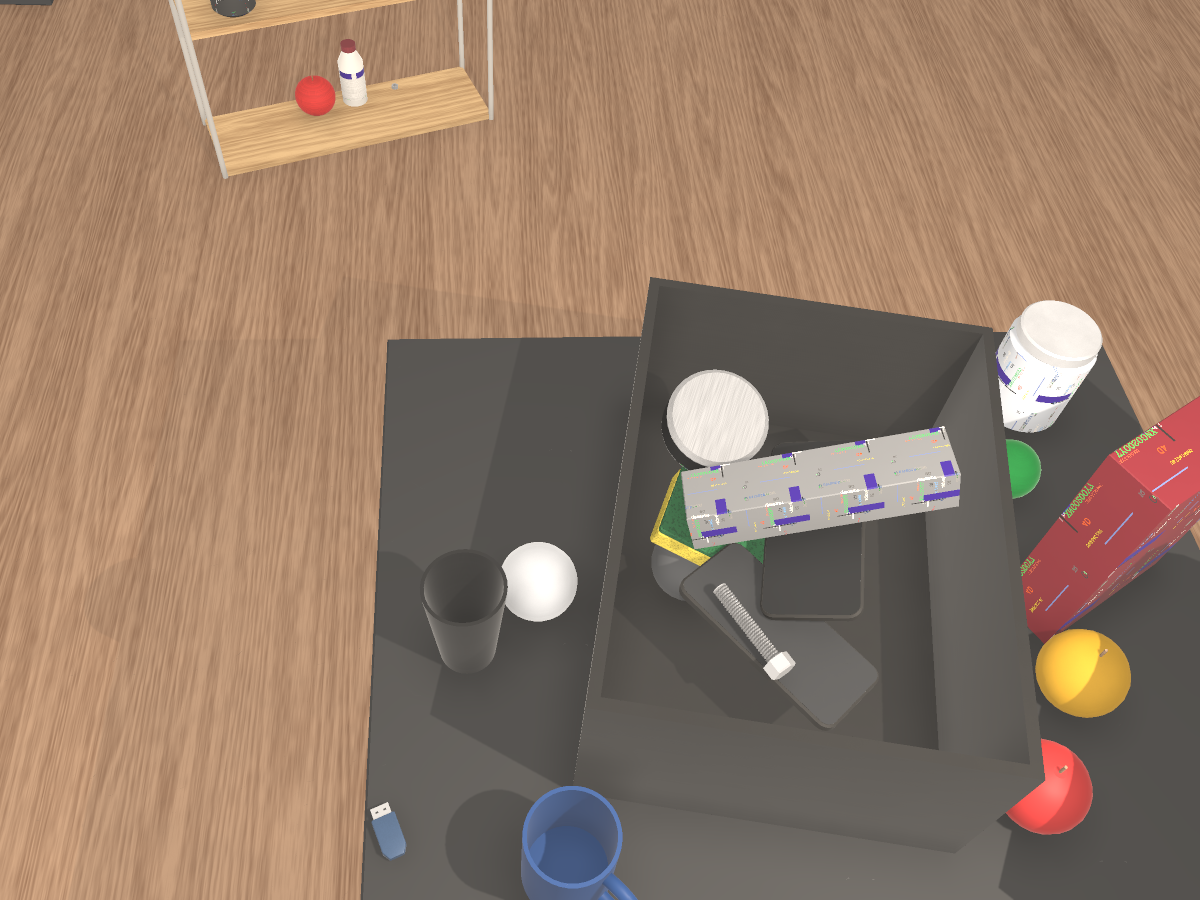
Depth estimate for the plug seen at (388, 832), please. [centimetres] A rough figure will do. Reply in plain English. 79 centimeters or so.
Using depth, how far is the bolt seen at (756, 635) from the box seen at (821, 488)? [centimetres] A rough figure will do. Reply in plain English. About 12 centimeters apart.
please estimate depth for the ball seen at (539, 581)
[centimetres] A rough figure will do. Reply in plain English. Approximately 86 centimeters.
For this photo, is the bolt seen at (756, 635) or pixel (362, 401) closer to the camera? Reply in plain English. Looks like the bolt seen at (756, 635).
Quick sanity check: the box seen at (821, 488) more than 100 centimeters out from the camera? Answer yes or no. No.
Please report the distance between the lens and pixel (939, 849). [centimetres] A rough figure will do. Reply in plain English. Approximately 81 centimeters.
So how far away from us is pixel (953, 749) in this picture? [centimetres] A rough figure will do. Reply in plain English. 83 centimeters, roughly.
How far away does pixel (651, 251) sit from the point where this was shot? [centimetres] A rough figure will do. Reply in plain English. It's 207 centimeters away.
